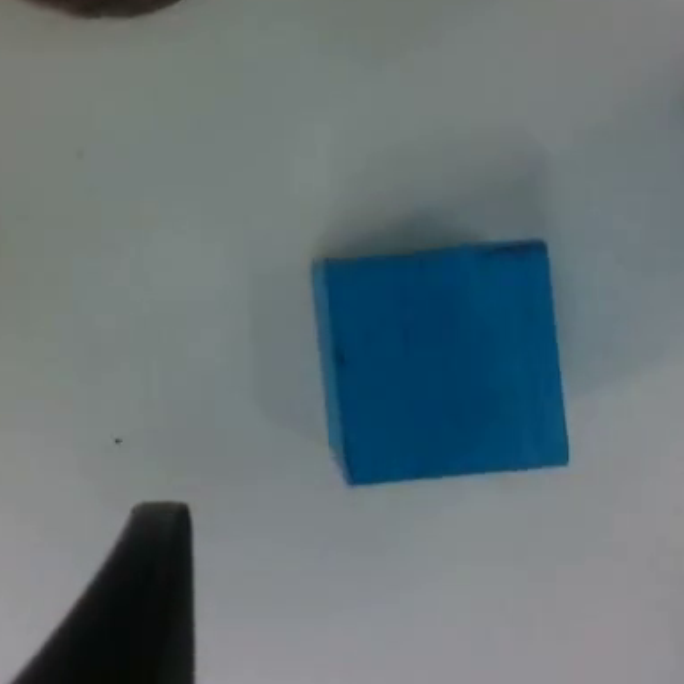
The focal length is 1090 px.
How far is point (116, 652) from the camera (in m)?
0.08
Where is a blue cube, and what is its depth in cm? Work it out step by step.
Position in the image: (437, 342)
Edge pixels: (428, 254), (452, 474)
Size in pixels = sqrt((452 - 428)**2 + (474 - 254)**2) = 221 px
Physical size ~ 4.9 cm
Distance = focal length * physical size / size in pixels = 1090 * 4.9 / 221 = 24.2 cm
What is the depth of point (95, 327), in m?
0.29
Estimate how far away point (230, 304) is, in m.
0.29
